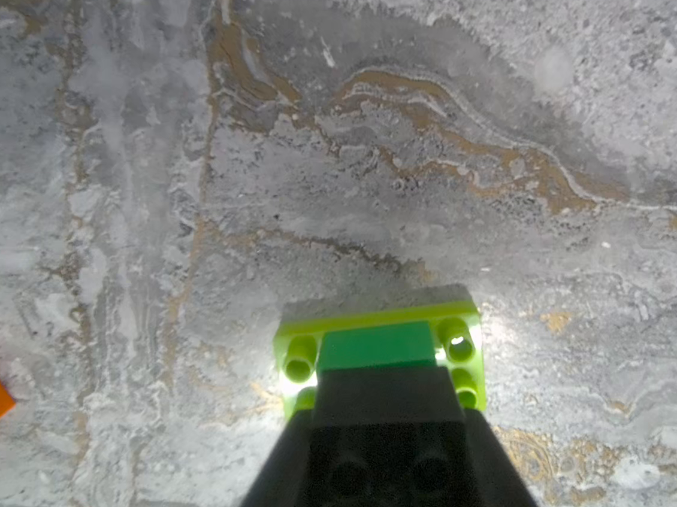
Query: Viewed in portrait after an anticlockwise quarter-turn, does the lime brick at pixel column 460, row 346 lie toward the bottom or top?
Result: top
Query: A curtain is raised over the photo from its bottom edge. Which of the green brick at pixel column 374, row 349 or the black brick at pixel column 384, row 463 gets covered first?
Result: the black brick
Query: In a depth map where nearer surfaces are rendered brighter, which of the black brick at pixel column 384, row 463 or the lime brick at pixel column 460, row 346 would appear brighter?
Result: the black brick
Query: If the camera turned away from the lime brick at pixel column 460, row 346 by mistake, from which edge of the view would the lime brick at pixel column 460, row 346 leave, right or left?
Result: right
